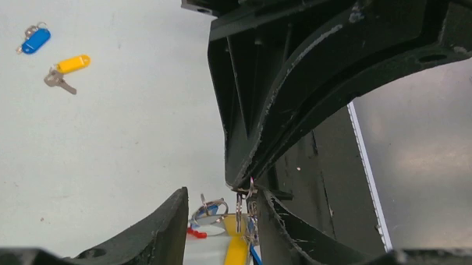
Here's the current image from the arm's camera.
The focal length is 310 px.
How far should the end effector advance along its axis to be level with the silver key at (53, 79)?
Approximately 28.3 centimeters
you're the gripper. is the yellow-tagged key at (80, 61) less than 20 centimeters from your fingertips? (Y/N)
N
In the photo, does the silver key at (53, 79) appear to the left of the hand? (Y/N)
Y
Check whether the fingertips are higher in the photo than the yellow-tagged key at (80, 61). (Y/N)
N
